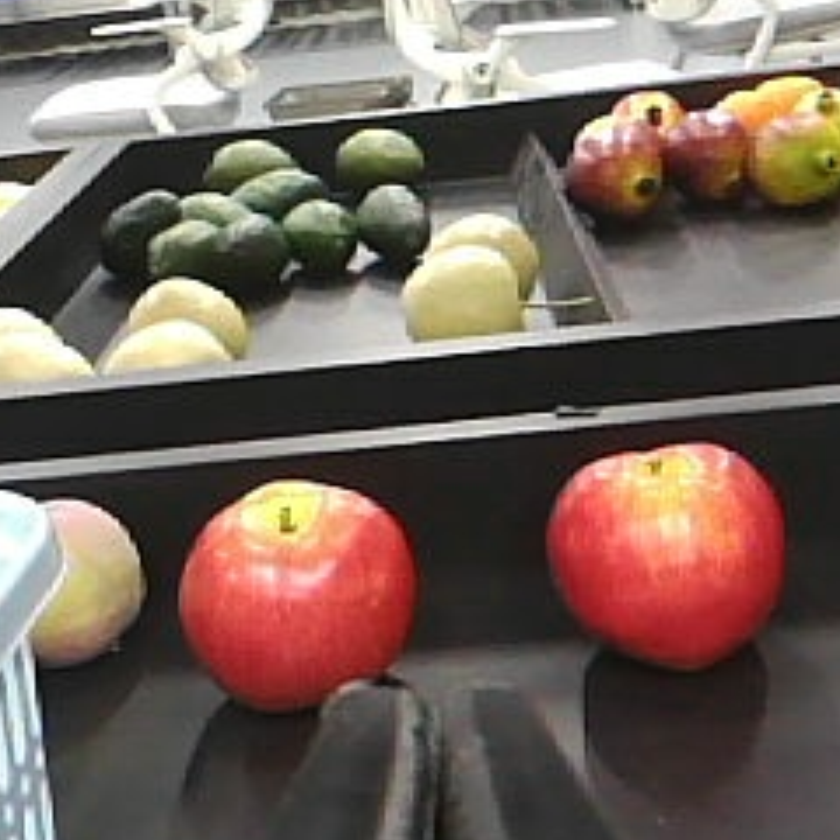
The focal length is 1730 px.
Input: Suppose a toss meant for the brighter red apple at pixel (663, 540) hit the dark red apple at pixel (299, 593) instead. Did it go wide to the left or right of the target, as seen by the camera?
Output: Left.
Input: Suppose another picture is butted against this photo's left edge. Is the brighter red apple at pixel (663, 540) nearer that shared border than the opposite edge?
Output: No.
